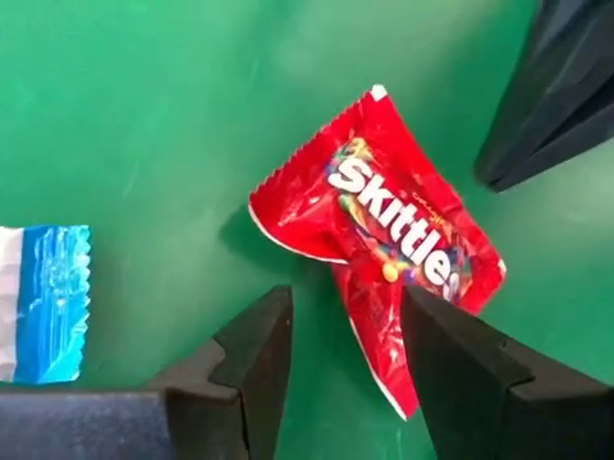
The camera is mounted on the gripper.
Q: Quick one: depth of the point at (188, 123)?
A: 4.5 inches
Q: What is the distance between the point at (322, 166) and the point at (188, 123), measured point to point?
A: 1.5 inches
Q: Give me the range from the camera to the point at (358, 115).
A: 5.1 inches
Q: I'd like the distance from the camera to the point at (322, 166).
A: 4.6 inches
